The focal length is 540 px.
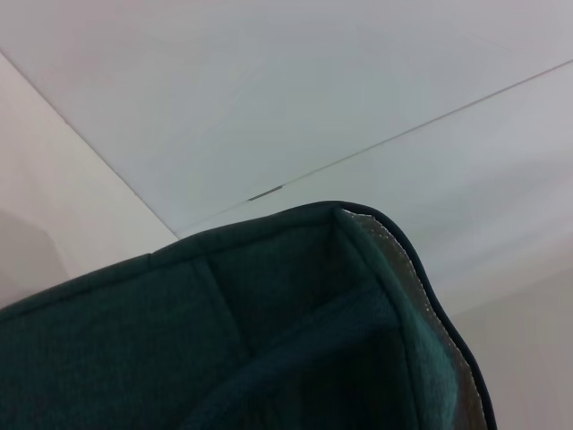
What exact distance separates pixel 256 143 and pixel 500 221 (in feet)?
2.08

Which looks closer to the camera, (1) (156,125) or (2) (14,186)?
(2) (14,186)

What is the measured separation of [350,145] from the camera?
631mm

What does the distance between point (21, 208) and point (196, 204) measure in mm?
299

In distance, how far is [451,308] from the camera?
58.69 inches

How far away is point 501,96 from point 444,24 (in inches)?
7.13

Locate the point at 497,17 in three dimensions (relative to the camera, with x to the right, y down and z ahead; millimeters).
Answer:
(207, -192, 528)

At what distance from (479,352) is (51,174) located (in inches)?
56.21

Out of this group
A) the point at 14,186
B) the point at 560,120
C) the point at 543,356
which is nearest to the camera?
the point at 14,186

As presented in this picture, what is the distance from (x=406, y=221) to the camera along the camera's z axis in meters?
0.87

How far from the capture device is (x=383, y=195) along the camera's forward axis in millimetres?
767

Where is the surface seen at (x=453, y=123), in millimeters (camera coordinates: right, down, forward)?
(209, -115, 666)

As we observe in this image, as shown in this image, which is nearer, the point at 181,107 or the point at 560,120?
the point at 181,107

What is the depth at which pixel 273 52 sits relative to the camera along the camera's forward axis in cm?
46.8

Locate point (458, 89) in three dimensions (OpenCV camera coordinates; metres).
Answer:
(0.196, -0.142, 0.608)

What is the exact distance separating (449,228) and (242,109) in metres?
0.57

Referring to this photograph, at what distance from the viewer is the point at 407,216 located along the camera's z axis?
2.808 ft

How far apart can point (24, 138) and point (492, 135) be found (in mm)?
576

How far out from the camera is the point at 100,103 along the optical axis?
1.490 ft

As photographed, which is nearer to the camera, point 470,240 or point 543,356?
point 470,240

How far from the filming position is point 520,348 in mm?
1549

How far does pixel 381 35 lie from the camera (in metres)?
0.49

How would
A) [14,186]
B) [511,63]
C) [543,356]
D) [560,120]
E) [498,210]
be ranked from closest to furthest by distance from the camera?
[14,186]
[511,63]
[560,120]
[498,210]
[543,356]
